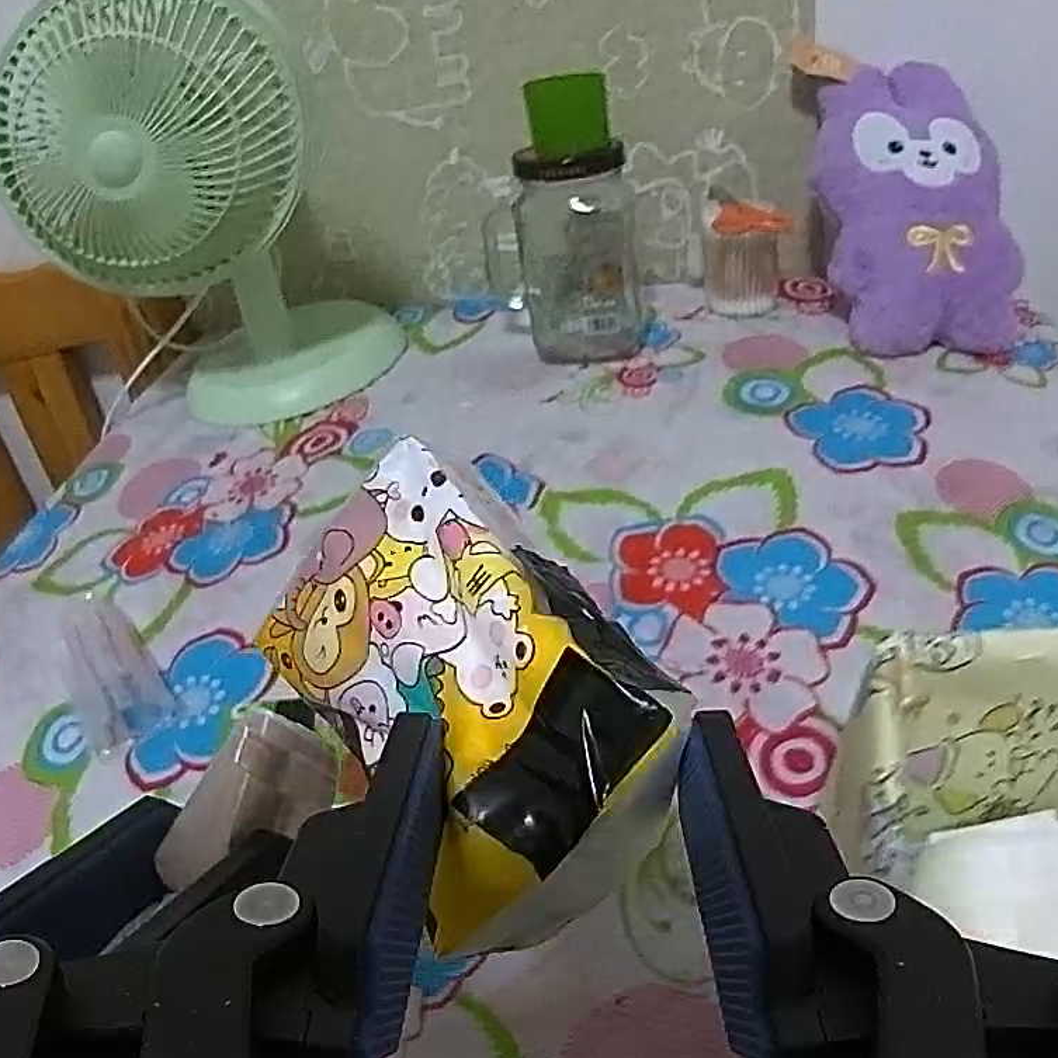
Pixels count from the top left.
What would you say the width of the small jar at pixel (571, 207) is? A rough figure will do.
0.07 m
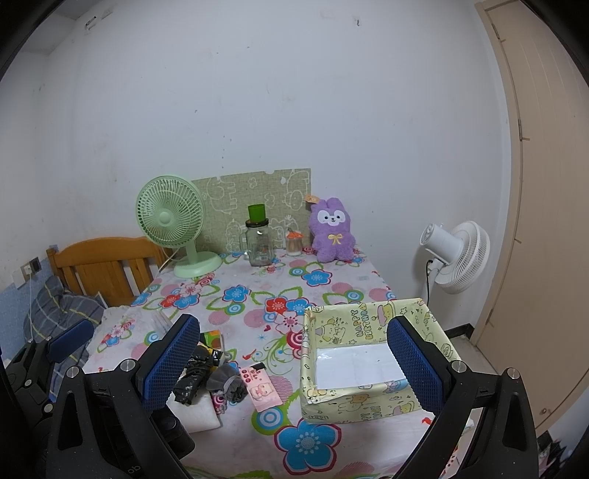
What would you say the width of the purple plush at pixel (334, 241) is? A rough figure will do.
0.12 m
